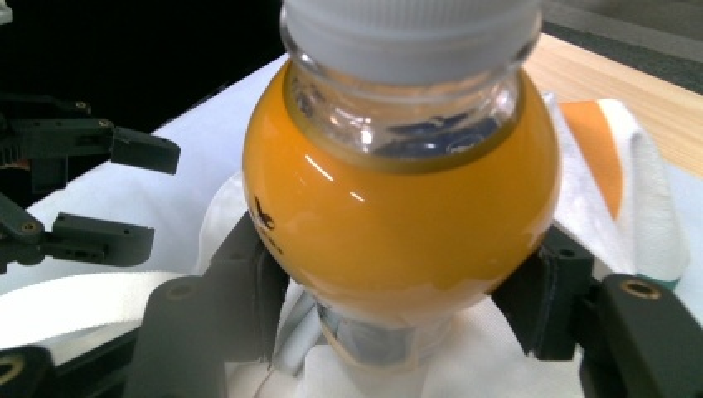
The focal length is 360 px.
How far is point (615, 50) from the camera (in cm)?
120.1
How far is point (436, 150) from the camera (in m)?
0.055
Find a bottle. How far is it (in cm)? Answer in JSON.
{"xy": [402, 161], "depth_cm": 5.5}
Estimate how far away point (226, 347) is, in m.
0.071
